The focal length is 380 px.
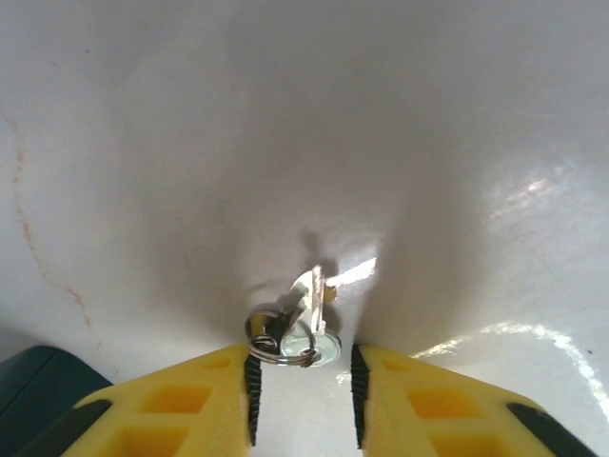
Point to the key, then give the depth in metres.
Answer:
(309, 305), 0.084 metres

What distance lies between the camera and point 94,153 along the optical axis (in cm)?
7.2

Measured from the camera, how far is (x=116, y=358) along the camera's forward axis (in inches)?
4.34

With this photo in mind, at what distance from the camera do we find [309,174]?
6.8cm

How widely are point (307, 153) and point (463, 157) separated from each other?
0.086 feet

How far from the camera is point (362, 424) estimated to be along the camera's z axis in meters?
0.08

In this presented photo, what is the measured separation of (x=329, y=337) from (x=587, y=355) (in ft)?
0.19

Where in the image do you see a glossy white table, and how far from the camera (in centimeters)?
(143,143), 6.9 centimeters

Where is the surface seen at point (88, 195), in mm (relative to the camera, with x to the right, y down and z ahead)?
(-45, -7, 78)

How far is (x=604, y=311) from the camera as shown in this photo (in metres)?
0.07

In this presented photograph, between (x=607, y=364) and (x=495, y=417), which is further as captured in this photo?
(x=607, y=364)

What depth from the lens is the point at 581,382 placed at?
0.09m

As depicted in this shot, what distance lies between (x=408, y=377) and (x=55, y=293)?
9.0 centimetres

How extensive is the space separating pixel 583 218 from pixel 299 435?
0.329 feet

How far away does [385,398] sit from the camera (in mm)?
65

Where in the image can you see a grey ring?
(285,361)

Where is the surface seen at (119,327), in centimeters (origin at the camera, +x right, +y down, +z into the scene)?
(-5.0, 2.7, 10.1)

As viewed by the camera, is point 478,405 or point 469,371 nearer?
point 478,405

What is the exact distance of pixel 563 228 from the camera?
6.6 cm
